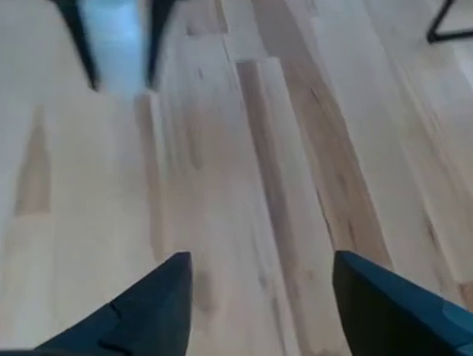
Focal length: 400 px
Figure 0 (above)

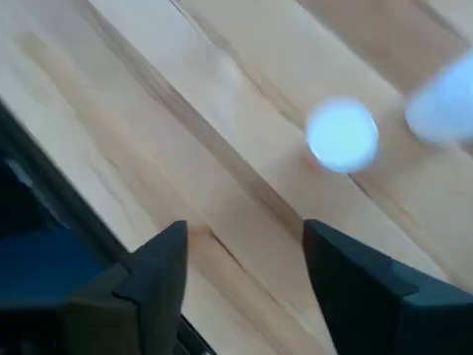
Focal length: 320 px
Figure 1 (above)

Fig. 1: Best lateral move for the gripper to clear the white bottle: left.
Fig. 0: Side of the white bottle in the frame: left.
